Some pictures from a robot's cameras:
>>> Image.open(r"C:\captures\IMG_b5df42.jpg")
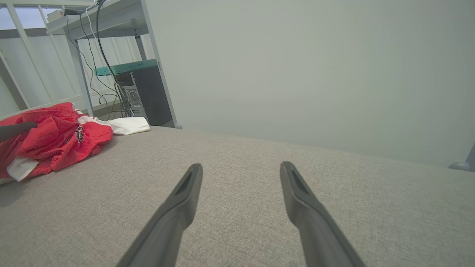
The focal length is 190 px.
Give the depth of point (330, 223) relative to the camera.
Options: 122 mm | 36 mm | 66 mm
66 mm

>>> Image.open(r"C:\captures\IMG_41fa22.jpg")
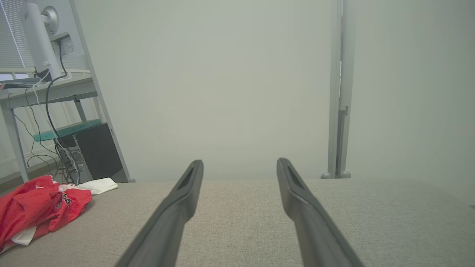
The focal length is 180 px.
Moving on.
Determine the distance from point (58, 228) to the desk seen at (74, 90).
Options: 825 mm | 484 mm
825 mm

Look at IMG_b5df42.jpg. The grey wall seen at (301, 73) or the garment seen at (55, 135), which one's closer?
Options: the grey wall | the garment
the garment

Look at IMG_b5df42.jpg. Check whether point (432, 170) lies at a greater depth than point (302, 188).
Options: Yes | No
Yes

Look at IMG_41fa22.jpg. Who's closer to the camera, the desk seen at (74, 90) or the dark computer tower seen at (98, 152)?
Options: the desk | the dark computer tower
the desk

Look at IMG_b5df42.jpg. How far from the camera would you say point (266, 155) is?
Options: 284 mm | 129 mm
284 mm

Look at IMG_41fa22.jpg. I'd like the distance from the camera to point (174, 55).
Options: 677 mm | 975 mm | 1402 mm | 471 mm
677 mm

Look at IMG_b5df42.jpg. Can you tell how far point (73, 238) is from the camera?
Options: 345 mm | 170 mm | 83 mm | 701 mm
170 mm

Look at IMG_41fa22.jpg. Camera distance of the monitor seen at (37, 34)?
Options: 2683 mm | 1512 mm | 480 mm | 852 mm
852 mm

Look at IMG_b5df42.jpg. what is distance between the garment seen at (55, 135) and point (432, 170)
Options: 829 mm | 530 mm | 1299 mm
530 mm

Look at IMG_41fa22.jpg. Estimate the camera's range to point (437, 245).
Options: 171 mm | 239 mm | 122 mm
239 mm

